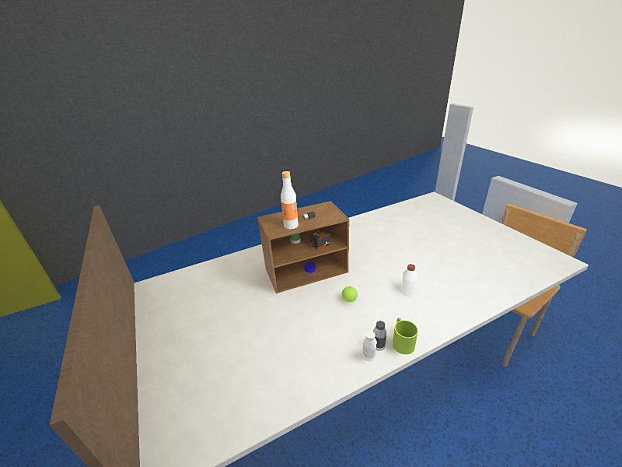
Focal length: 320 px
[request] If I'm looking through this camera, how far away is the box at pixel (319, 240)? Roughly is fine.
[reply] 5 feet
[request] Distance, the mug at pixel (402, 342) to the box at pixel (319, 240)? Roughly is fine.
[reply] 2 feet
[request] quick check: the mug at pixel (402, 342) or the point at (384, 233) closer to cam?
[reply] The mug at pixel (402, 342)
[request] How far apart, point to point, are the bottle at pixel (369, 346) and the point at (472, 297)? Roughly is fine.
[reply] 2 feet
[request] Depth to the point at (253, 253), please. Roughly is fine.
[reply] 5 feet
[request] how far is the point at (615, 404) from the point at (384, 233) in real life
Roughly is fine.
[reply] 5 feet
[request] Depth of the point at (292, 269) from the viewer? Roughly is fine.
[reply] 5 feet
